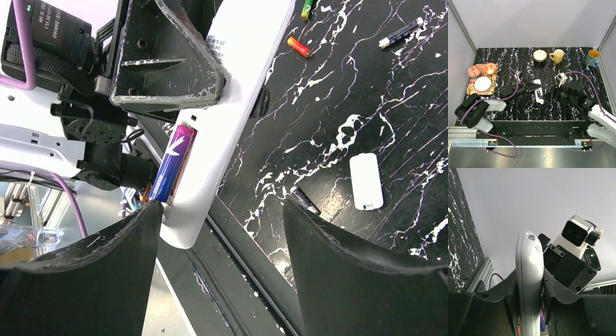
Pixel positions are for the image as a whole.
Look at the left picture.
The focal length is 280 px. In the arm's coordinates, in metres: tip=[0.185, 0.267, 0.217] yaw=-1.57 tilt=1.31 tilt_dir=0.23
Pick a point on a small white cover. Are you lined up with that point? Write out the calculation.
Small white cover: pixel (366, 181)
Going straight down, the gripper lands at: (223, 206)
Offset right in the picture ~ 0.030 m
Offset up in the picture ~ 0.055 m
Picture right, in the arm's axes = (cos(yaw), sin(yaw)) = (cos(-1.57), sin(-1.57)) = (0.001, -1.000)
Picture up, in the arm's axes = (-sin(yaw), cos(yaw)) = (1.000, 0.001)
Move = offset right * picture right + offset up * picture up = 0.030 * (0.001, -1.000) + 0.055 * (1.000, 0.001) = (0.055, -0.030) m
Target = tip + move = (0.185, 0.267) + (0.055, -0.030) = (0.240, 0.237) m
Length of the move = sqrt(0.055**2 + (-0.030)**2) = 0.063 m
Lined up (within 0.02 m)? 0.063 >= 0.02, so no
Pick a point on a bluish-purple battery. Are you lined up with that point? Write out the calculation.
Bluish-purple battery: pixel (171, 162)
Going straight down, the gripper lands at: (223, 206)
Offset right in the picture ~ -0.012 m
Offset up in the picture ~ 0.021 m
Picture right, in the arm's axes = (cos(yaw), sin(yaw)) = (cos(-1.57), sin(-1.57)) = (0.001, -1.000)
Picture up, in the arm's axes = (-sin(yaw), cos(yaw)) = (1.000, 0.001)
Move = offset right * picture right + offset up * picture up = -0.012 * (0.001, -1.000) + 0.021 * (1.000, 0.001) = (0.021, 0.012) m
Target = tip + move = (0.185, 0.267) + (0.021, 0.012) = (0.206, 0.279) m
Length of the move = sqrt(0.021**2 + 0.012**2) = 0.024 m
Lined up (within 0.02 m)? 0.024 >= 0.02, so no
